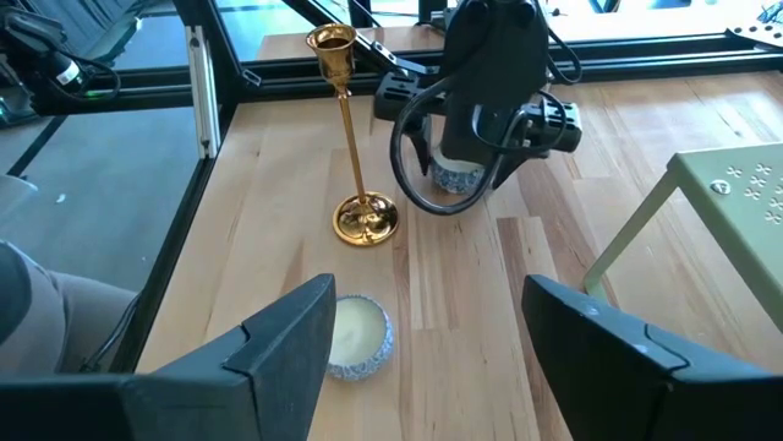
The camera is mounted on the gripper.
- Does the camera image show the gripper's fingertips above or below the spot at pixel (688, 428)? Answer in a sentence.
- In the camera image, the gripper's fingertips are above the spot at pixel (688, 428).
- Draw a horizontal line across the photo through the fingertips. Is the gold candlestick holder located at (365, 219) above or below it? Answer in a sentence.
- In the photo, the gold candlestick holder located at (365, 219) is above the fingertips.
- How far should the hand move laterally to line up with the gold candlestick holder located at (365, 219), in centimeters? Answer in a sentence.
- The lateral move that lines the hand up with the gold candlestick holder located at (365, 219) is 4.5 cm to the left.
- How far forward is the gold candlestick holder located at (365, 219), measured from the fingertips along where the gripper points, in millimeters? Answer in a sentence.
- To be level with the gold candlestick holder located at (365, 219), the gripper must still advance 269 mm.
